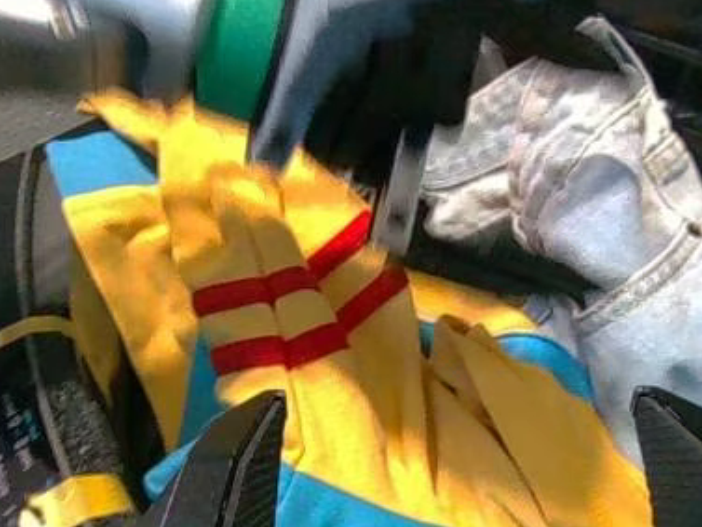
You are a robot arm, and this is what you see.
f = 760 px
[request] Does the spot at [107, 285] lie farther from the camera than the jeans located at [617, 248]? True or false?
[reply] true
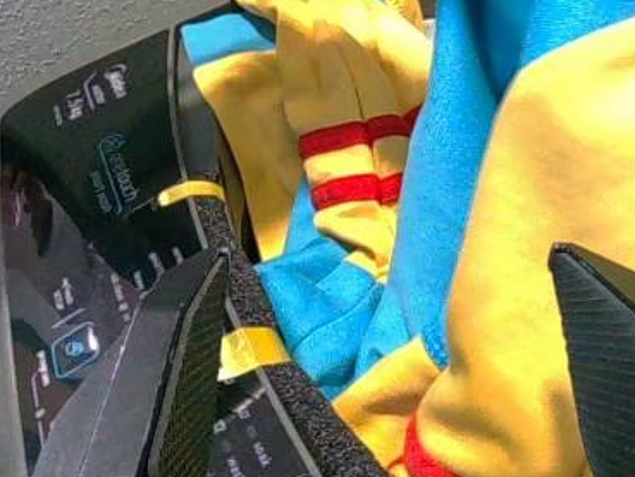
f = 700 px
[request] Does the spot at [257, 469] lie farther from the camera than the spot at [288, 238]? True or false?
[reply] false
